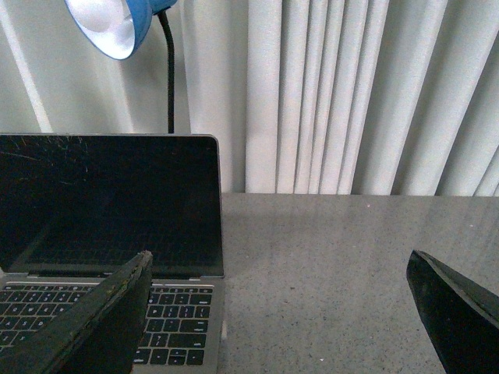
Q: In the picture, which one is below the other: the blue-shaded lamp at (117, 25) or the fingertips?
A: The fingertips.
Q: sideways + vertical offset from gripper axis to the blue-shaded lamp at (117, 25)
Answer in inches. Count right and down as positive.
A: (-6.3, -2.3)
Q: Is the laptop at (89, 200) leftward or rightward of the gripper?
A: left
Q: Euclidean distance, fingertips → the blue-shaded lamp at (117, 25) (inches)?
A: 14.4
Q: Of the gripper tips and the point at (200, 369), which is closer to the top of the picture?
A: The gripper tips.
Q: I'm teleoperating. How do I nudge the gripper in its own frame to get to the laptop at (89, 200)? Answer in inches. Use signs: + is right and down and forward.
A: (-7.3, 4.4, 8.4)
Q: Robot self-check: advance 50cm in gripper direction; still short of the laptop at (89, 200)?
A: Nope.
